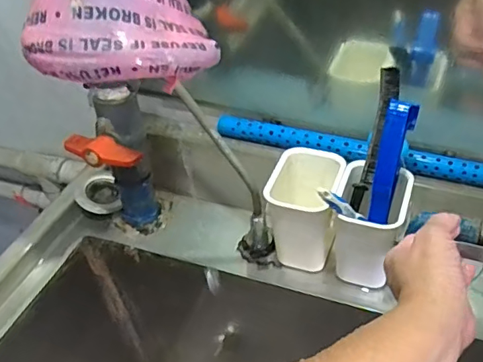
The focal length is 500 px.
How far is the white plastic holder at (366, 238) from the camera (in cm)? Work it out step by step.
Edge pixels: (401, 167), (374, 289)
Physical span ≈ 13.3 cm
Span in pixels = √((401 - 374)² + (289 - 167)²) = 125 px
Depth = focal length × physical span / span in pixels = 500 × 13.3 / 125 = 53.2 cm
